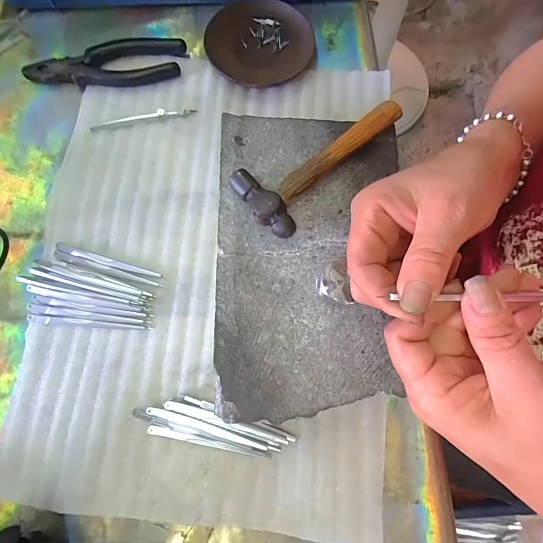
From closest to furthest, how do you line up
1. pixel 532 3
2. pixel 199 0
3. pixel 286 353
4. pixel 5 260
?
pixel 286 353 → pixel 5 260 → pixel 199 0 → pixel 532 3

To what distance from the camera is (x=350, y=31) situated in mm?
395

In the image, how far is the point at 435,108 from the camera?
101.9cm

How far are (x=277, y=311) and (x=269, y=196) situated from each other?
0.087 m

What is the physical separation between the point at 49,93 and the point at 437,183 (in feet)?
1.318

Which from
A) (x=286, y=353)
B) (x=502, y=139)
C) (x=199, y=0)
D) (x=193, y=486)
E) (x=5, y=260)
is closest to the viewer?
(x=502, y=139)

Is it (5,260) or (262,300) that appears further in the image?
(5,260)

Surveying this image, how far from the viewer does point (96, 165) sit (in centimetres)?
34.9

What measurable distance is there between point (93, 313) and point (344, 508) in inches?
10.46

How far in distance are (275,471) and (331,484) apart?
0.046 meters

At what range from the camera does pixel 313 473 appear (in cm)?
28.3

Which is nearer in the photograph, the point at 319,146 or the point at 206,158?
the point at 319,146

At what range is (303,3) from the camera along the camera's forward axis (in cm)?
39.6

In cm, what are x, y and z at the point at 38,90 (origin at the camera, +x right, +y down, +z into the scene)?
(-25.0, -19.4, 37.1)

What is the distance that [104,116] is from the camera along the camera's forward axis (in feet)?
1.184

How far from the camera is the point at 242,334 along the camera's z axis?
0.256 meters

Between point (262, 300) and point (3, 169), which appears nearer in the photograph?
point (262, 300)

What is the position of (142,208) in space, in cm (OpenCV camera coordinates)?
(-12.6, -6.2, 33.8)

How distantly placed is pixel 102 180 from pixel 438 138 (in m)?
0.978

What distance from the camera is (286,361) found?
25.2 cm

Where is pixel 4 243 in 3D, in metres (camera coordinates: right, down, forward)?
(-0.255, -0.027, 0.331)

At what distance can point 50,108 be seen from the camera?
367mm

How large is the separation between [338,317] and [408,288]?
9.4 cm
